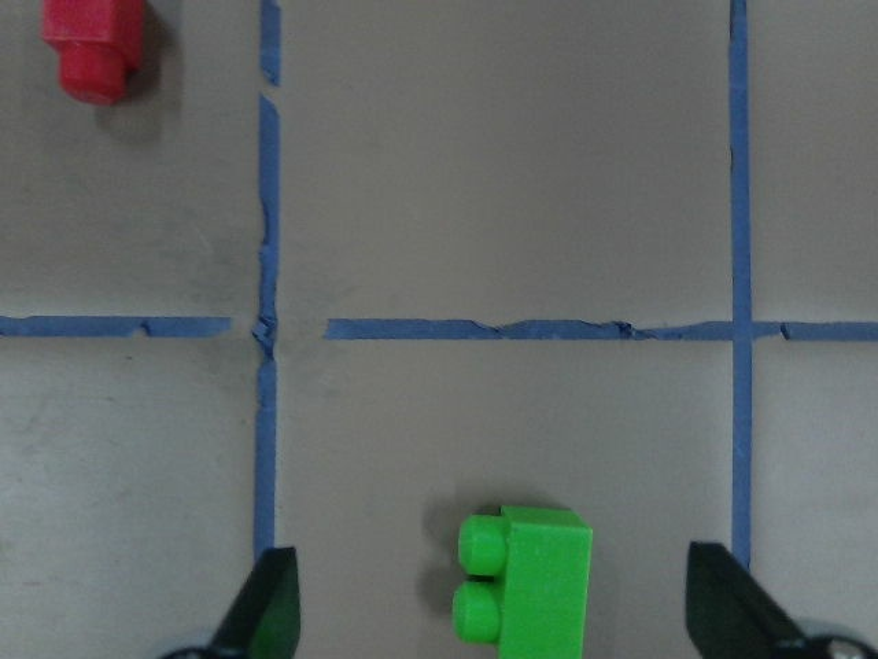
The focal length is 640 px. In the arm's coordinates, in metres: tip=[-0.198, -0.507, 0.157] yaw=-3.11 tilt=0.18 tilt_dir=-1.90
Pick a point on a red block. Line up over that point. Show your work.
Red block: at (96, 35)
Spot straight below the gripper: (446, 464)
Offset right in the image ~ -0.153 m
Offset up in the image ~ 0.199 m
Image right, in the arm's axes = (cos(yaw), sin(yaw)) = (cos(-3.11), sin(-3.11)) = (-1.000, -0.032)
Image up, in the arm's axes = (-sin(yaw), cos(yaw)) = (0.032, -1.000)
Move = offset right * image right + offset up * image up = -0.153 * (-1.000, -0.032) + 0.199 * (0.032, -1.000) = (0.159, -0.194) m
Goal = tip + move = (-0.198, -0.507) + (0.159, -0.194) = (-0.039, -0.701) m
Length of the move = sqrt(0.159**2 + (-0.194)**2) = 0.251 m
Lined up to begin with (within 0.02 m)? 0.251 >= 0.02, so no
